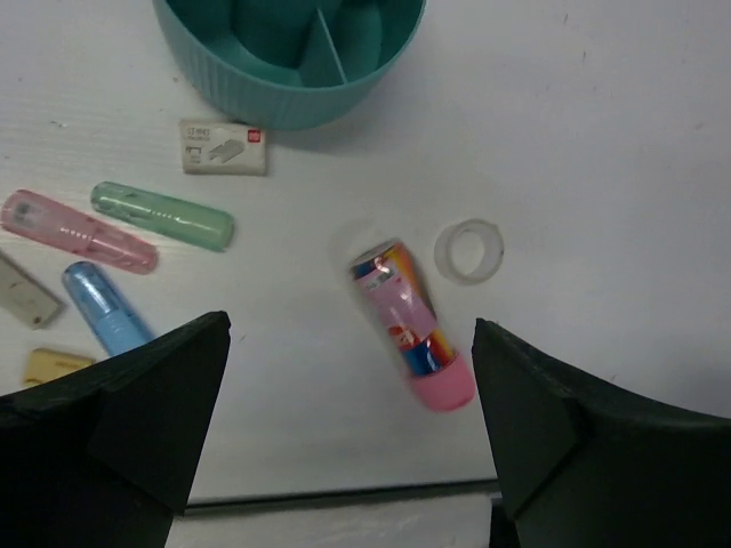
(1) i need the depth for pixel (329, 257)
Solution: 32.6 centimetres.
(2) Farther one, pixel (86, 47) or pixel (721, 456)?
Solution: Pixel (86, 47).
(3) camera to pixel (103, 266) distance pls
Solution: 28.2 centimetres.
